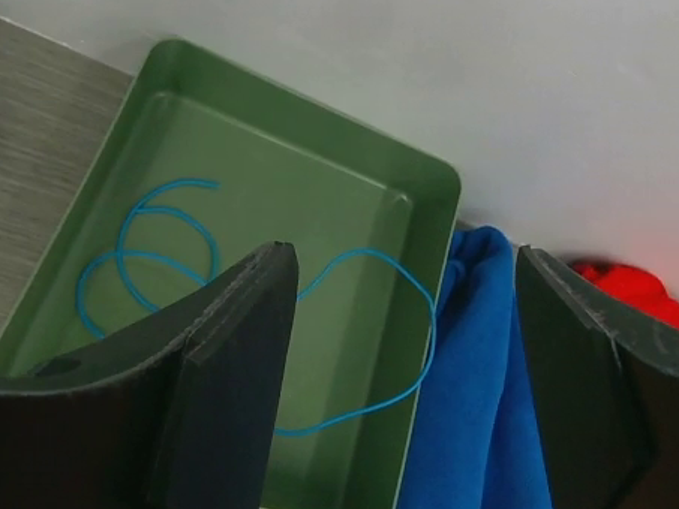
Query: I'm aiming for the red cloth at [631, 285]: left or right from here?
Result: Right.
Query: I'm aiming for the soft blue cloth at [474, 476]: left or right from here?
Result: Right.
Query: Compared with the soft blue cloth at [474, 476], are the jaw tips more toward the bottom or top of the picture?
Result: Top.
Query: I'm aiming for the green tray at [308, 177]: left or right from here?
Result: Left.
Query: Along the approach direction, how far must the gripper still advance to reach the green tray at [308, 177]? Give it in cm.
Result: 15.4 centimeters.
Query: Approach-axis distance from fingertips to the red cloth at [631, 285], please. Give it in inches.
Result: 4.7 inches.
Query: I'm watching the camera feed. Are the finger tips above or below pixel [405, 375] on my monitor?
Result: Above.
